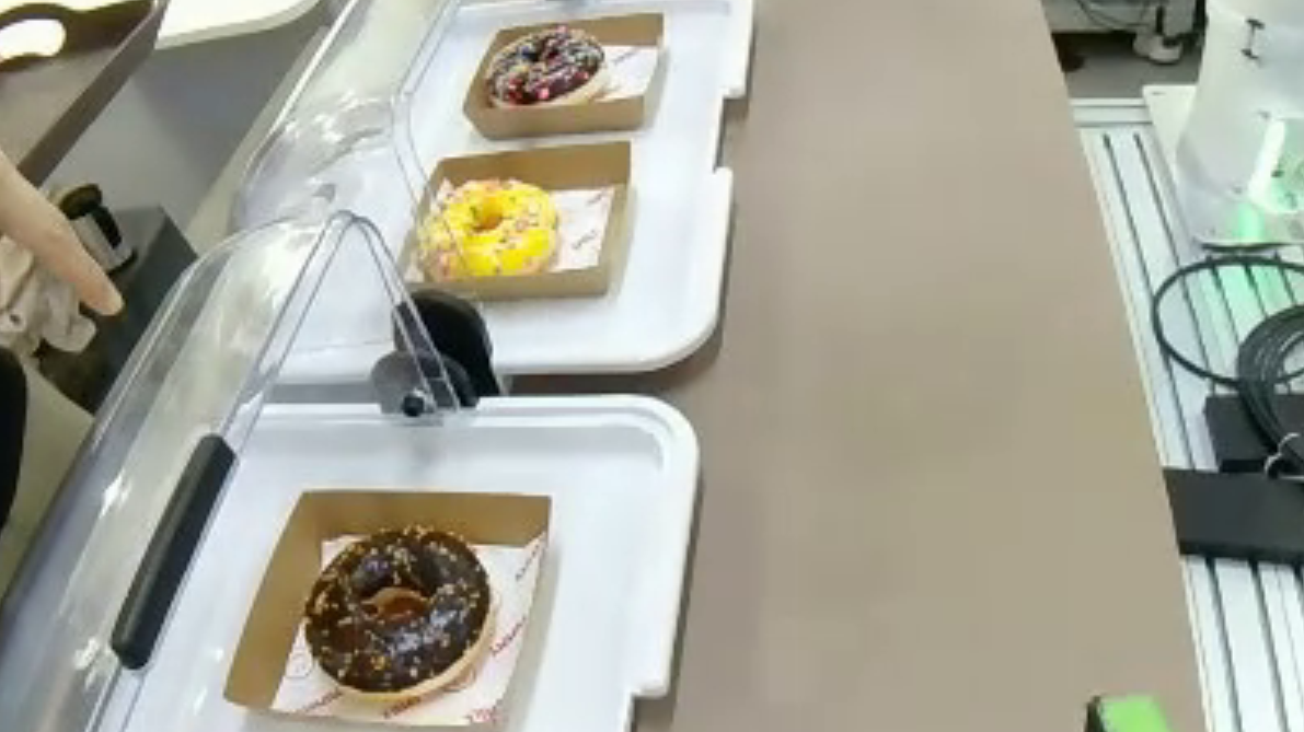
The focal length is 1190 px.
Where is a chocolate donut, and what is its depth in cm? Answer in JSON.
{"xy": [402, 608], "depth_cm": 56.2}
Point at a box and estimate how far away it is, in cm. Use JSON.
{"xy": [569, 116], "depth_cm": 86.4}
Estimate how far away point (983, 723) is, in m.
0.52
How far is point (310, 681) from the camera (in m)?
0.53
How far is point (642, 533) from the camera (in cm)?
59.6
